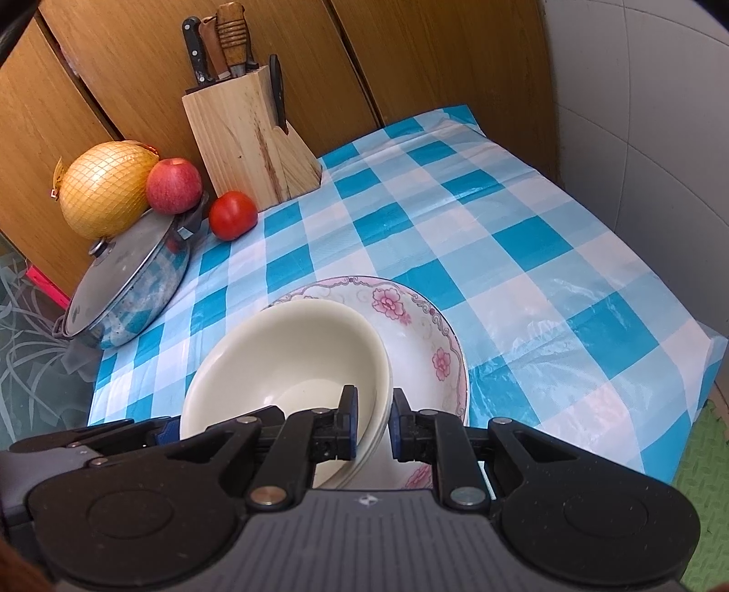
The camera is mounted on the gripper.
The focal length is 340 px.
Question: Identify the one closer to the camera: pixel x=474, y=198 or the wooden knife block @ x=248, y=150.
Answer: Pixel x=474, y=198.

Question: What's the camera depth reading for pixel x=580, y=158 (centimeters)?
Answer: 55.3 cm.

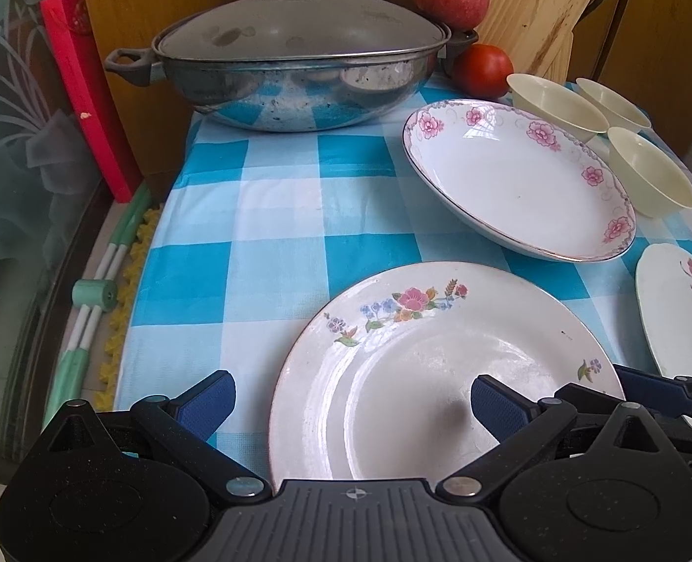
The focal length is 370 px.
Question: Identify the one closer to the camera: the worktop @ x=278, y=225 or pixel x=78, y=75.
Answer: The worktop @ x=278, y=225.

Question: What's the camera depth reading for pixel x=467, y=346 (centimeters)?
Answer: 17.5 cm.

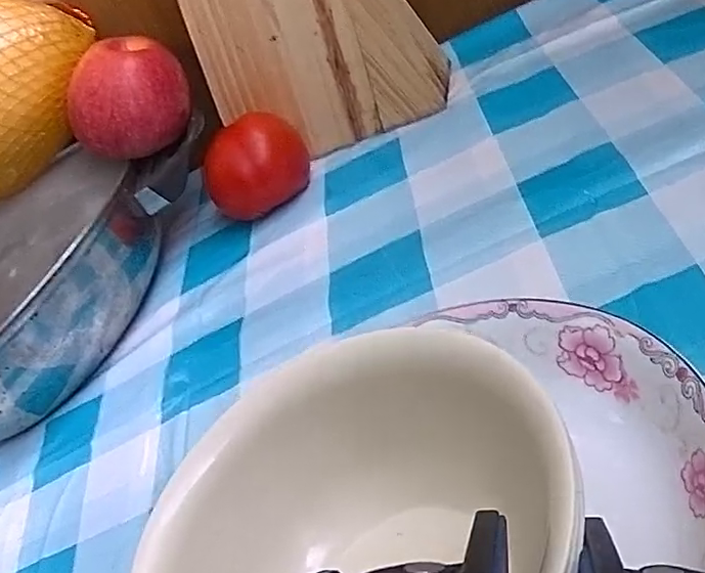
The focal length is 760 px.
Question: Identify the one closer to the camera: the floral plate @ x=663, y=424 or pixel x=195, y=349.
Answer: The floral plate @ x=663, y=424.

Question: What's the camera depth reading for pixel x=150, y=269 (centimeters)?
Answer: 51.2 cm.

